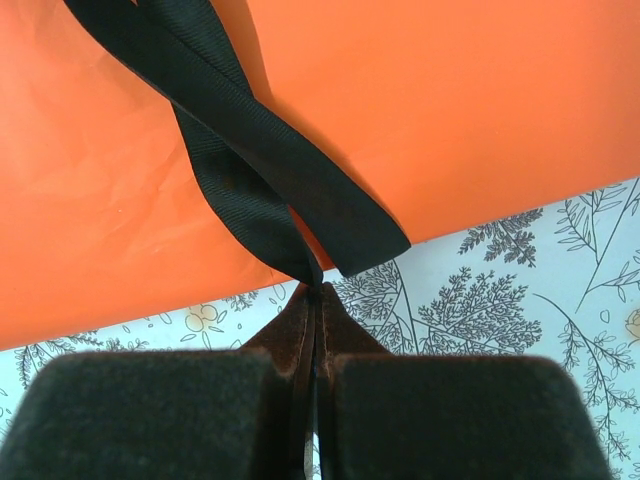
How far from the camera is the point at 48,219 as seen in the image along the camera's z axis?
0.164 meters

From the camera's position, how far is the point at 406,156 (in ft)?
0.491

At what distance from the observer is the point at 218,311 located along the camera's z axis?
7.25 inches

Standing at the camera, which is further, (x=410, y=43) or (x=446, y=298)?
(x=446, y=298)

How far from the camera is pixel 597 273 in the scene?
0.170m

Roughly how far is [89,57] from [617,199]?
0.690 feet

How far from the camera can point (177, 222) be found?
16.3 cm

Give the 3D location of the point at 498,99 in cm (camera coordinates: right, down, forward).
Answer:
(6.4, -5.1, 14.2)

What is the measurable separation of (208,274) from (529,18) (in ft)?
0.509

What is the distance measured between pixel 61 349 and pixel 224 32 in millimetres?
171

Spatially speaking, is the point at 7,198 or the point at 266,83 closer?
the point at 266,83

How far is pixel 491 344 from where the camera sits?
184 millimetres

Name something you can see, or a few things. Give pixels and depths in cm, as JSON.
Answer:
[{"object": "paper", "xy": [450, 101], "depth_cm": 14.3}, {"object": "ribbon", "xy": [260, 171], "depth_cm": 13.4}]

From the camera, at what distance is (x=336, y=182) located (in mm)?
140

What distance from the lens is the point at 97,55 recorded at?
139 millimetres

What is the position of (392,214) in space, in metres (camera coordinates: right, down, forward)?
(0.028, -0.010, 0.157)

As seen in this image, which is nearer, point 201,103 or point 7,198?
point 201,103

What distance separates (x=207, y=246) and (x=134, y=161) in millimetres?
44
